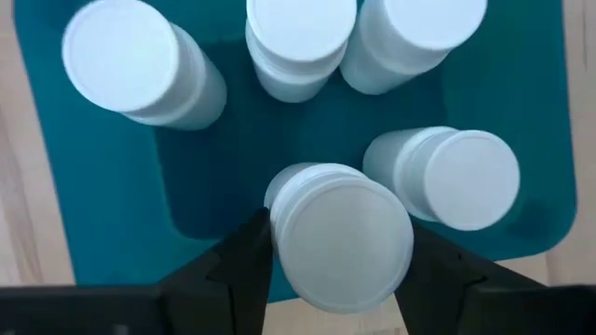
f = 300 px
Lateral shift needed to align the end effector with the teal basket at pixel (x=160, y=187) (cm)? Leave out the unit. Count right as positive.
-8.7
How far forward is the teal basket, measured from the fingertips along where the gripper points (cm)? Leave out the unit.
5.5
